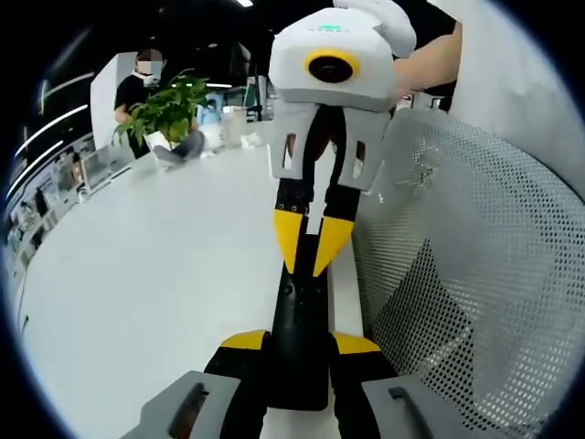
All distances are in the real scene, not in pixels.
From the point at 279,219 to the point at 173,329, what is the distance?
5.06 inches

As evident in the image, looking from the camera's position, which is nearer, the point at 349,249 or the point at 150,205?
the point at 349,249

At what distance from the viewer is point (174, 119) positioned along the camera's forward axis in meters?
0.43

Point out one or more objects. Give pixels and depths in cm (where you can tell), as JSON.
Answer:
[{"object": "long black remote control", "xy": [300, 338], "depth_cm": 11.4}, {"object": "white table", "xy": [137, 293]}, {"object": "potted green plant", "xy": [164, 110], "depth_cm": 37.9}]

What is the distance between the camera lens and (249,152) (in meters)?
0.51

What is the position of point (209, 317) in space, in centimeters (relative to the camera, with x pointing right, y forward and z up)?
(-7.6, 13.4, -6.6)

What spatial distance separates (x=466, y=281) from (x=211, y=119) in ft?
2.39

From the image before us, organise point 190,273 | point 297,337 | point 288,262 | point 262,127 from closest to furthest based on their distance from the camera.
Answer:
point 297,337, point 288,262, point 190,273, point 262,127

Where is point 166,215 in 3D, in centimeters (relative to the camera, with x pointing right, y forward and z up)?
(-21.9, 25.4, 3.4)

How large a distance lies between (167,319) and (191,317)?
25 mm

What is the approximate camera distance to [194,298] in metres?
0.15

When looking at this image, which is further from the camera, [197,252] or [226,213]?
[226,213]

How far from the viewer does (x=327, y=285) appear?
166mm

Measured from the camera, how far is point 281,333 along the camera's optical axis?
120 millimetres

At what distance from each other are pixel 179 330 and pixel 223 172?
350 millimetres

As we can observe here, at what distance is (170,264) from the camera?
17.6cm

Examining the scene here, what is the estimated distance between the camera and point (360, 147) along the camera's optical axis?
0.12m

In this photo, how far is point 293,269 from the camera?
0.489 ft
